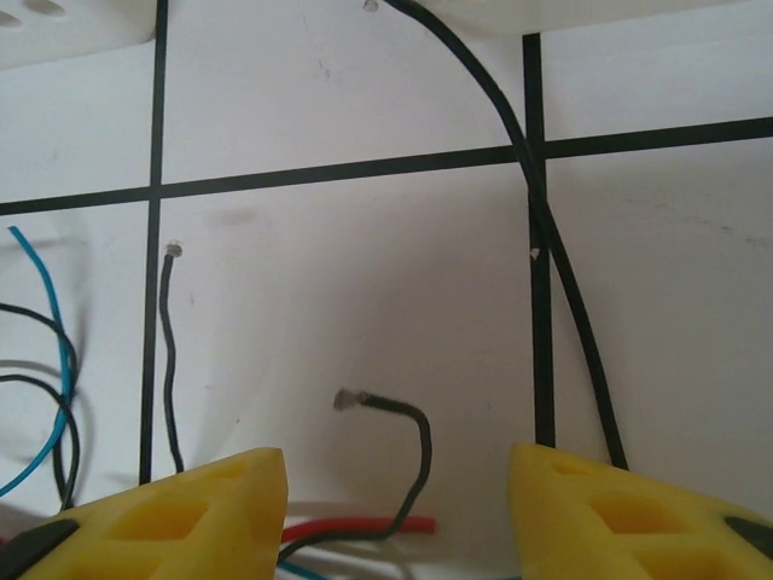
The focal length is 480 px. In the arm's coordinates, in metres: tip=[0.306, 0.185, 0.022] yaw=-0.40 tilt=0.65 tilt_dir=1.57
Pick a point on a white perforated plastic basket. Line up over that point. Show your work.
White perforated plastic basket: pixel (476, 17)
Going straight down, the gripper lands at: (412, 458)
Gap right in the picture: about 0.020 m
Gap up in the picture: about 0.091 m
Picture right, in the arm's axes = (cos(yaw), sin(yaw)) = (cos(-0.40), sin(-0.40)) = (0.921, -0.389)
Picture up, in the arm's axes = (-sin(yaw), cos(yaw)) = (0.389, 0.921)
Move = gap right * picture right + gap up * picture up = 0.020 * (0.921, -0.389) + 0.091 * (0.389, 0.921) = (0.054, 0.076) m
Goal = tip + move = (0.306, 0.185) + (0.054, 0.076) = (0.360, 0.261) m
Length of the move = sqrt(0.054^2 + 0.076^2) = 0.093 m
Already lined up (within 0.02 m)? 0.093 >= 0.02, so no
